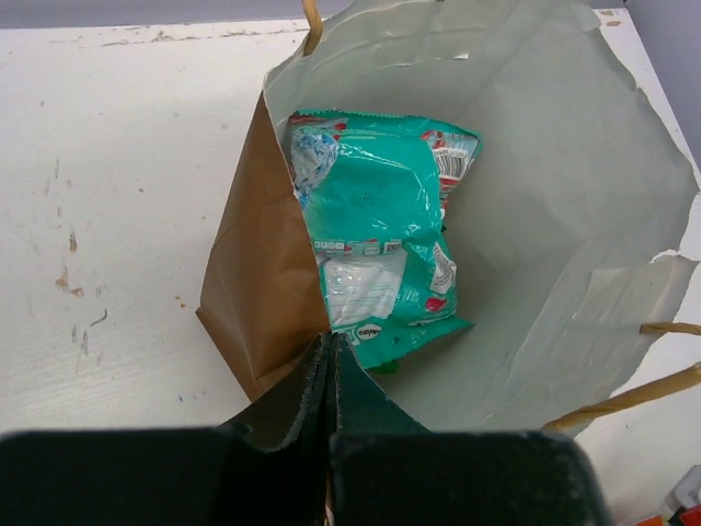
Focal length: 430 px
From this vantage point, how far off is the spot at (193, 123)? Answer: 39.6 cm
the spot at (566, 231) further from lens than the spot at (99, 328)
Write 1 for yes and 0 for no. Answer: 0
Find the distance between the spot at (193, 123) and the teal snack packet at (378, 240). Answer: 26.6 cm
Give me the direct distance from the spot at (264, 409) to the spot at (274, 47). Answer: 44.4 cm
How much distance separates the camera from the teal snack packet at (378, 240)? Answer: 22.4 cm
